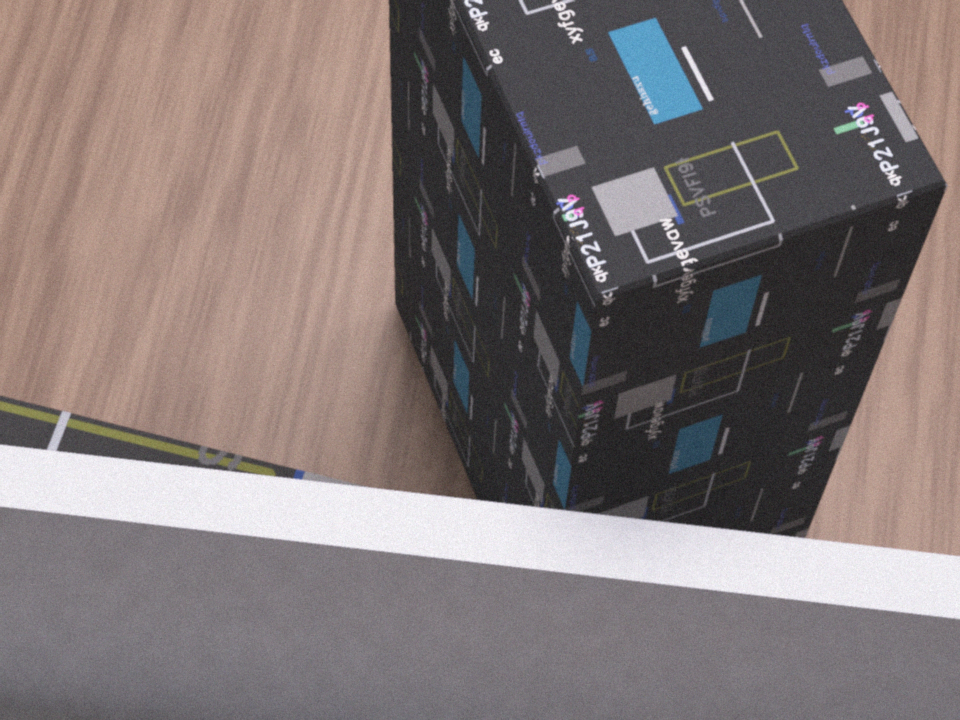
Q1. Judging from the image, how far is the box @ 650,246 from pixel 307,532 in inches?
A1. ~3 inches

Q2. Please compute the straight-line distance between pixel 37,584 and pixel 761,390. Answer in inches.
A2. ~6 inches

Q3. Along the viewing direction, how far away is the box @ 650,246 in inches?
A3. ~14 inches

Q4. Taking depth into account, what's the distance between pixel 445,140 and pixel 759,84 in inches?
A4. ~3 inches

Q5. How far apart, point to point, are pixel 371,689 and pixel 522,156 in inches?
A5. ~5 inches

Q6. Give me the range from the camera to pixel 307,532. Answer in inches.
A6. ~15 inches

